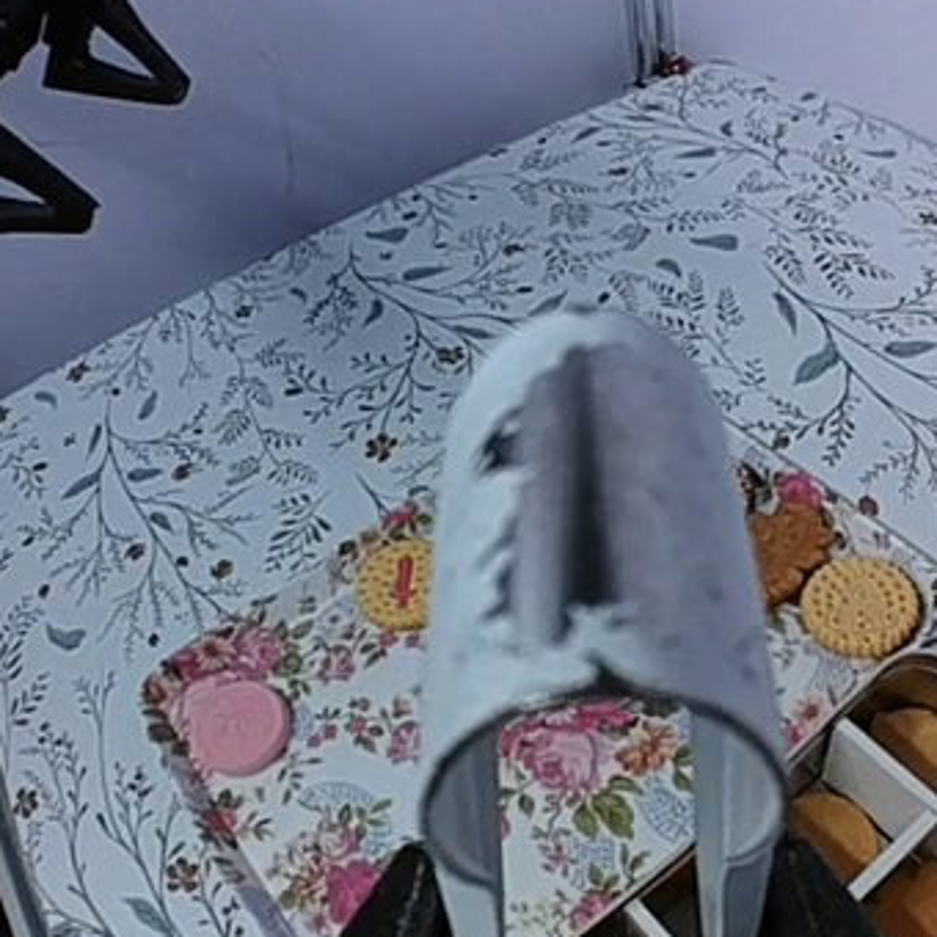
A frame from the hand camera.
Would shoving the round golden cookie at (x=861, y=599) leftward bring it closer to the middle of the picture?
yes
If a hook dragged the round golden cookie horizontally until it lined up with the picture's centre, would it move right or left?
left
